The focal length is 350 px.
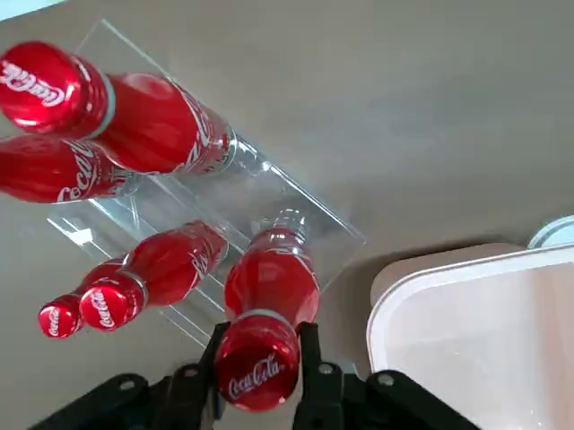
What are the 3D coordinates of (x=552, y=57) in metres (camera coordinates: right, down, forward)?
(0.305, -0.184, 0.399)

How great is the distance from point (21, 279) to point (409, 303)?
1.708ft

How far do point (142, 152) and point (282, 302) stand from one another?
0.301 feet

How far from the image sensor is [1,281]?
1.549 ft

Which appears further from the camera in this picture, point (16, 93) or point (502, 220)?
point (502, 220)

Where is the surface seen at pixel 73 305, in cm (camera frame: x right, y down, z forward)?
(-15.5, 6.5, 24.9)

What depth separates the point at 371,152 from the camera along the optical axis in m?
0.424

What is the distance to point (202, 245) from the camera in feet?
0.916

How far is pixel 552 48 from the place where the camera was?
398 mm

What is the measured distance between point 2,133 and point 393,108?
1.637 feet

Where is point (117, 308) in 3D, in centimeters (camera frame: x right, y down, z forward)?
(-8.7, 4.7, 17.7)

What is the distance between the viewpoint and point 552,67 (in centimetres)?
40.0

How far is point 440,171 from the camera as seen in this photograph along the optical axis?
42.2 centimetres

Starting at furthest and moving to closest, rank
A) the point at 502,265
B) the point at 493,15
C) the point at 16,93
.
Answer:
the point at 493,15, the point at 502,265, the point at 16,93

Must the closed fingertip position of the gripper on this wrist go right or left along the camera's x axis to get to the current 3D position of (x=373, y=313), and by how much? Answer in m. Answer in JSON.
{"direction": "right", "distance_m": 0.084}

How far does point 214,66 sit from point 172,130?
0.976ft

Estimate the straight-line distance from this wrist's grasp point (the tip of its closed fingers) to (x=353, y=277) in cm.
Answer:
30.3

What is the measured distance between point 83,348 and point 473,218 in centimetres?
54.4

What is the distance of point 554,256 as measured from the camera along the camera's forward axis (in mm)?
285

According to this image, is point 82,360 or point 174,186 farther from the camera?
point 82,360

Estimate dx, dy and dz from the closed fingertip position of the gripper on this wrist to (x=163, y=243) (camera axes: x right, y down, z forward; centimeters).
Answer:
(-8.0, -3.6, 9.2)

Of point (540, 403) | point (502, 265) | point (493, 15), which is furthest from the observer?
point (540, 403)

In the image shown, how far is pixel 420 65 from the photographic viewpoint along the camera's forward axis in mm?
409

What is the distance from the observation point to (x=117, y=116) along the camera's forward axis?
132mm

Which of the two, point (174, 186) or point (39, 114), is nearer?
point (39, 114)

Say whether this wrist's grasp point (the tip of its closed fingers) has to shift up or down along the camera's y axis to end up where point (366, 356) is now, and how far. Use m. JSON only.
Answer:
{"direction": "down", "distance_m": 0.129}

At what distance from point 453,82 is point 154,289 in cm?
39.7
